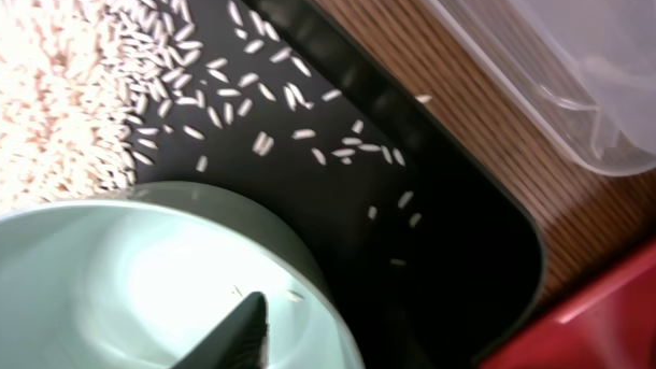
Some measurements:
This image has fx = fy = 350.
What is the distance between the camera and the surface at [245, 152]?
The depth of the surface at [245, 152] is 11.8 cm.

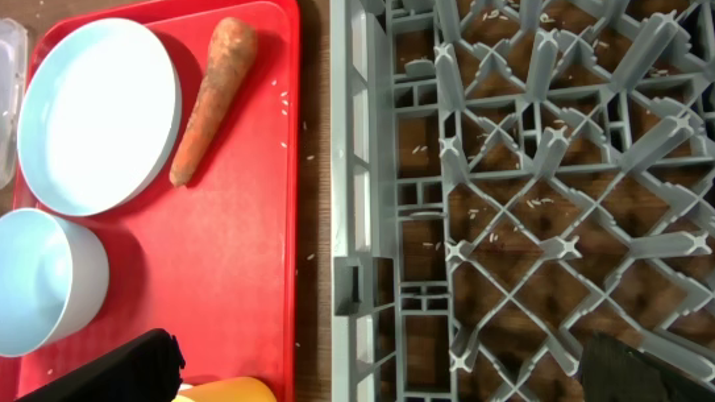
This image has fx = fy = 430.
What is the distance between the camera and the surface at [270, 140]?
The depth of the surface at [270, 140] is 35.4 cm.

